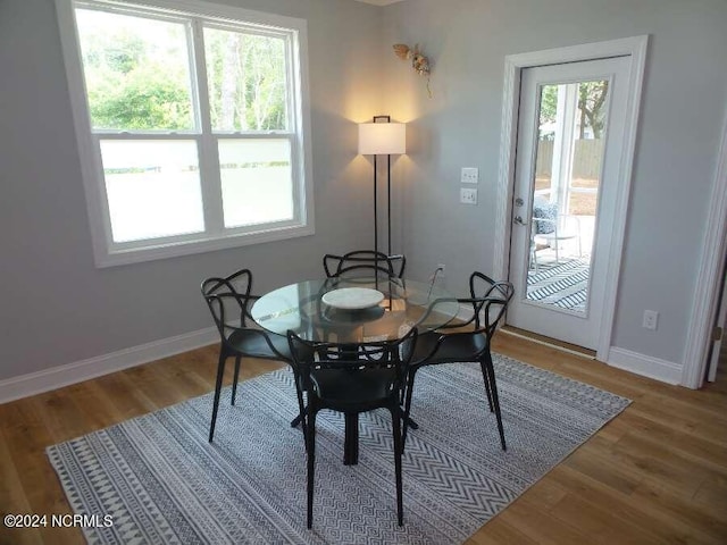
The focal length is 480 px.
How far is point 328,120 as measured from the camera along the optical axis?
409cm

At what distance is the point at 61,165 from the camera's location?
9.39ft

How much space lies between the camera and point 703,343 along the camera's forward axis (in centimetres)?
286

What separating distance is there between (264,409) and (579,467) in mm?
1695

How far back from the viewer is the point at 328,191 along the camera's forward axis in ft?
13.9

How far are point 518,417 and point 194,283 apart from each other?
2.42 metres

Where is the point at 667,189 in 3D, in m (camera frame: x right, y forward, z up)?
(1.82, 2.85, 0.50)

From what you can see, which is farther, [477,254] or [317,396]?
[477,254]

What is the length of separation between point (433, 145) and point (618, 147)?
148 cm

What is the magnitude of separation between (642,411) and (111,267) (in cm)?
338

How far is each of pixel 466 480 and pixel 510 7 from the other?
313 centimetres

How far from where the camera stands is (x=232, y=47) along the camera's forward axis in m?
3.51

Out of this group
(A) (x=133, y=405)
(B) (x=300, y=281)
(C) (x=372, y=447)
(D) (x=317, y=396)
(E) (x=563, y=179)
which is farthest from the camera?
(B) (x=300, y=281)

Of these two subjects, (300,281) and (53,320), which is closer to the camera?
(53,320)

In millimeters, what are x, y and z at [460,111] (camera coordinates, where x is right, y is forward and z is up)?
(781, 3832, 1292)

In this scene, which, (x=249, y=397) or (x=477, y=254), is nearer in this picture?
(x=249, y=397)

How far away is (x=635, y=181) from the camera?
296cm

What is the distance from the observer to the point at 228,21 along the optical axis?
3.38 metres

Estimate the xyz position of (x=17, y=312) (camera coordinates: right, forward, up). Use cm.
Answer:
(-207, 285, -24)

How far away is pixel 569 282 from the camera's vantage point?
11.6ft

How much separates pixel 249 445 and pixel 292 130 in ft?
8.37

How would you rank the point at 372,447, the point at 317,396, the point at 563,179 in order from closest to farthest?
the point at 317,396, the point at 372,447, the point at 563,179

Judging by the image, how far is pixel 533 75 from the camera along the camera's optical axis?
11.2ft
